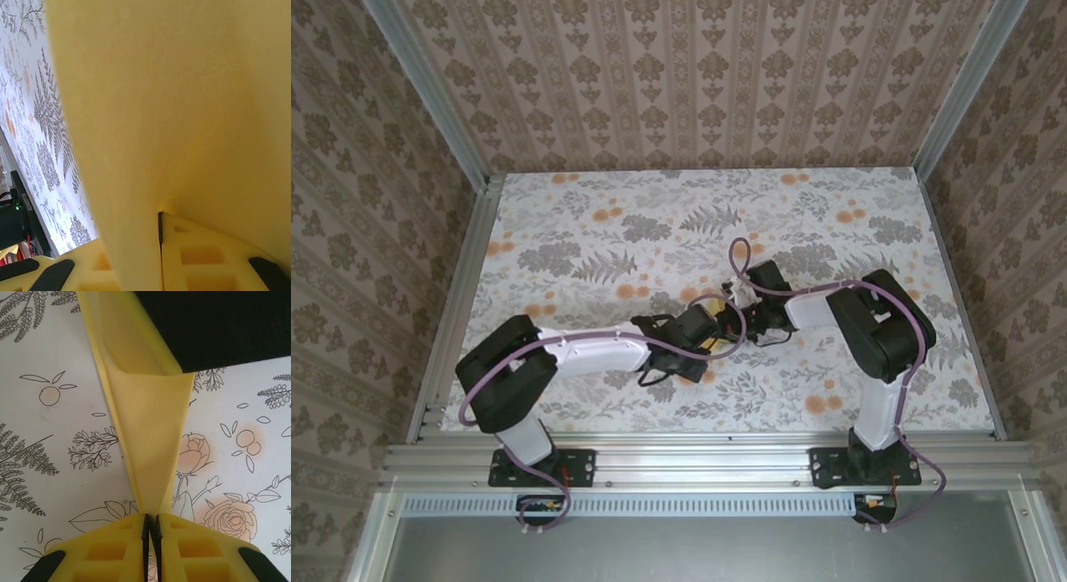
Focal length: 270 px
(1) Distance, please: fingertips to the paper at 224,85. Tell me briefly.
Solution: Looks like 5.6 cm.
